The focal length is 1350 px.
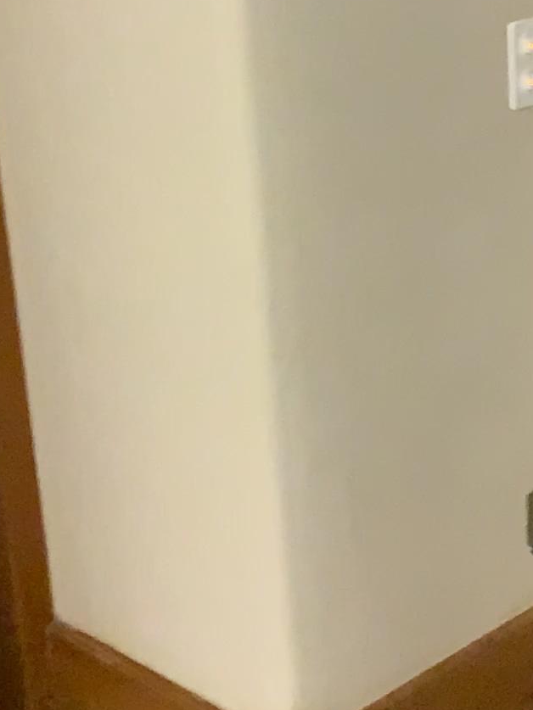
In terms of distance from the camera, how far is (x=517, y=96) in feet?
7.04

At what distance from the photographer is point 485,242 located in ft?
7.16

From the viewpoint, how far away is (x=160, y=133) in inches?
76.1

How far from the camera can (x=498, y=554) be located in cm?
241

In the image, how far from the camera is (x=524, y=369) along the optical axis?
234cm

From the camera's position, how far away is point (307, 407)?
2049mm

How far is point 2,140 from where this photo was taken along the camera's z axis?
2.21 metres

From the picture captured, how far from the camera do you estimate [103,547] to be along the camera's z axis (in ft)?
7.89

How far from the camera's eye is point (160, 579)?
231 cm
